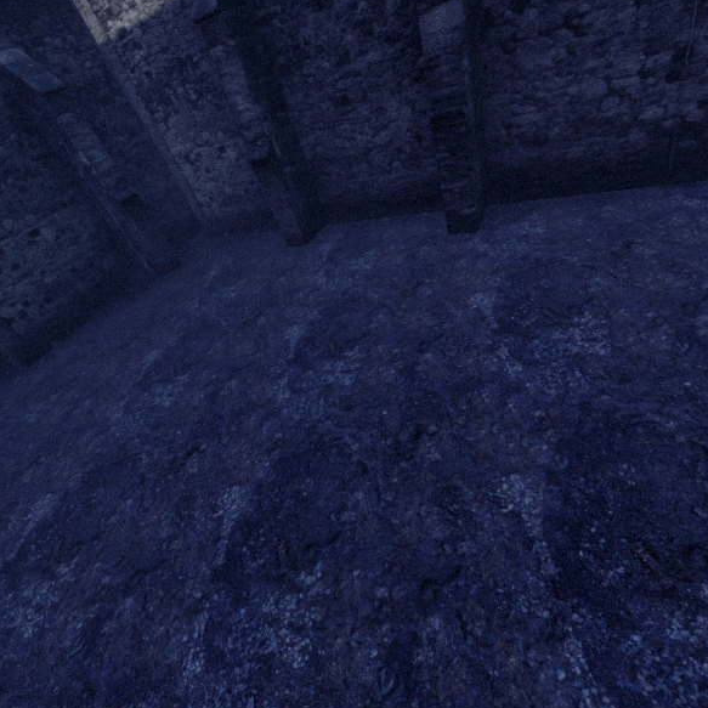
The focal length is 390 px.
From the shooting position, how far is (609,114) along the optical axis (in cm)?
682

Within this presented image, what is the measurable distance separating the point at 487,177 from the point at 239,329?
6102mm

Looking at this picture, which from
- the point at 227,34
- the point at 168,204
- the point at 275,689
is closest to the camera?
the point at 275,689

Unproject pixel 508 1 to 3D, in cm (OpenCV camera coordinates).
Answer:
(248, -568, 634)

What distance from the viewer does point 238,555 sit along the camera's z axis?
425 centimetres

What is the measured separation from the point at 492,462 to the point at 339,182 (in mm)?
7968

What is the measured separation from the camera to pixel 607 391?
442cm

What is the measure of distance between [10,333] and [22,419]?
2.79 meters

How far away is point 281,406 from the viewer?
19.2ft

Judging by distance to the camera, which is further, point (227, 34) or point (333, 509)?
point (227, 34)

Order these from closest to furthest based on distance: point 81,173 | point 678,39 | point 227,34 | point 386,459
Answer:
point 386,459
point 678,39
point 227,34
point 81,173

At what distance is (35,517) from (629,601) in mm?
7284

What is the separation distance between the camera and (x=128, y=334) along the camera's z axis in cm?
931

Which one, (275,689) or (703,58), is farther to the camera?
(703,58)

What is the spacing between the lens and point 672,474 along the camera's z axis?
3609 millimetres

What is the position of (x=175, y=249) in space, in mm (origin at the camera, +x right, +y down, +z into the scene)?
(-6005, -3500, 12977)

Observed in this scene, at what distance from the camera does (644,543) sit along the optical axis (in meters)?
3.28

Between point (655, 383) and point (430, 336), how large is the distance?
2.78m

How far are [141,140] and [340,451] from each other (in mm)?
12073

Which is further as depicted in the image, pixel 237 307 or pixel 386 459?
pixel 237 307

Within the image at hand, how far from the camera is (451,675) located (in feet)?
9.86

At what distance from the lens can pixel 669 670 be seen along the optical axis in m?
2.70

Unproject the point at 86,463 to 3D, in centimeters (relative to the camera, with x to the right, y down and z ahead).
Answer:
(-431, 176, 619)
